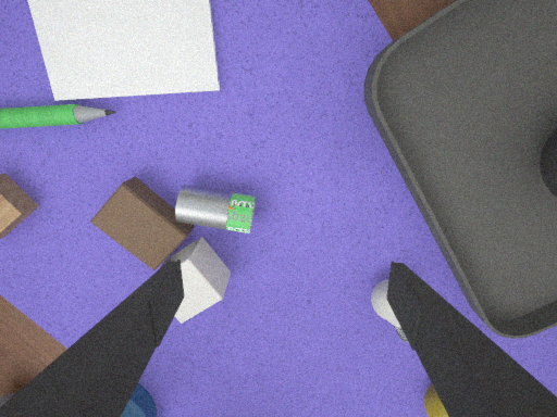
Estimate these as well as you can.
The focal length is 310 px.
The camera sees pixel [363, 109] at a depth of 21 cm.
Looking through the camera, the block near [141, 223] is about 21 cm away.
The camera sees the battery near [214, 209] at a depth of 20 cm.
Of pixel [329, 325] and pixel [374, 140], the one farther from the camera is pixel [329, 325].
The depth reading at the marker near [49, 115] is 20 cm.
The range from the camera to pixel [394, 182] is 22 cm.
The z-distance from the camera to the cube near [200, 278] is 21 cm.
